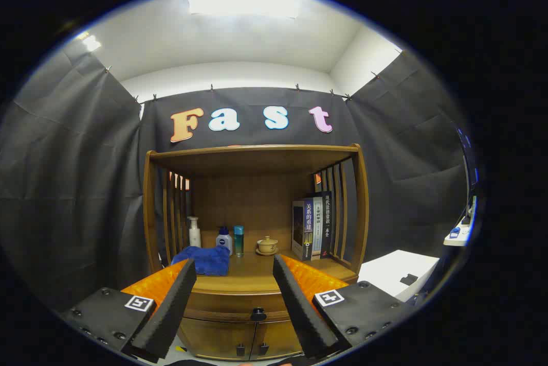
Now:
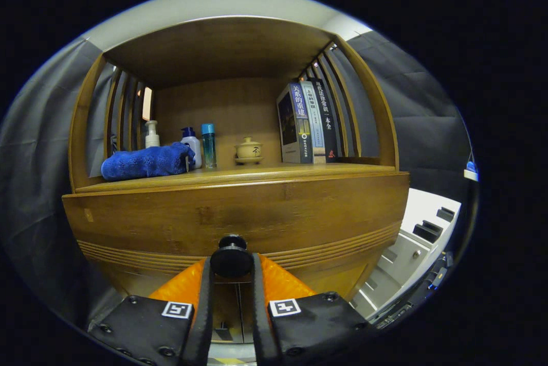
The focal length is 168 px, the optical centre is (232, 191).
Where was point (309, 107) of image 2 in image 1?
[315, 222]
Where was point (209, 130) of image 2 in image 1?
[240, 232]
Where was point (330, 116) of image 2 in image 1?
[330, 225]
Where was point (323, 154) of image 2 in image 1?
[318, 254]
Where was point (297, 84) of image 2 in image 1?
[310, 200]
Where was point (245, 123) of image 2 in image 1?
[266, 219]
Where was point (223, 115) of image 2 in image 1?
[249, 211]
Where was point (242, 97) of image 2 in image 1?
[266, 195]
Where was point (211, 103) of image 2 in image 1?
[240, 200]
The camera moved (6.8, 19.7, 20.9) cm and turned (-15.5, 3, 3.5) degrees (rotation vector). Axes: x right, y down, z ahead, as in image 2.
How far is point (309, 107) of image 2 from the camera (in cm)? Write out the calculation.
Match in image 1: (315, 222)
Lens distortion: too large to triangulate
Estimated depth: about 33.6 cm
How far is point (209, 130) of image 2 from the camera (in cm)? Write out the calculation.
Match in image 1: (240, 232)
Lens distortion: too large to triangulate
Estimated depth: about 45.1 cm
